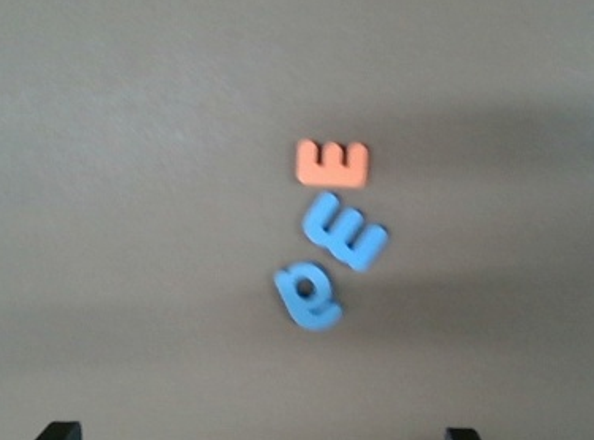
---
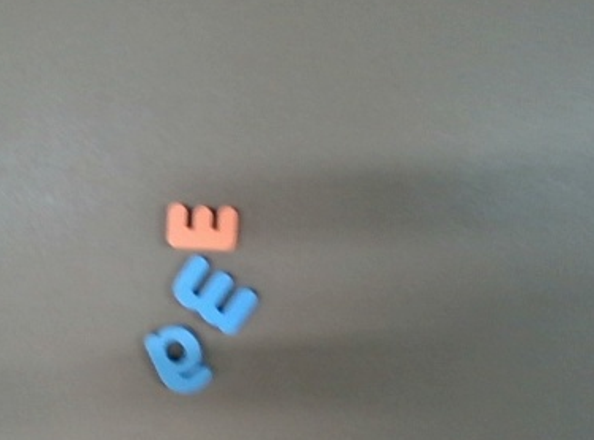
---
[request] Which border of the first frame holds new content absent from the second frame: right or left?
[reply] Left
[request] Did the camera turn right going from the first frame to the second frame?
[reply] Yes
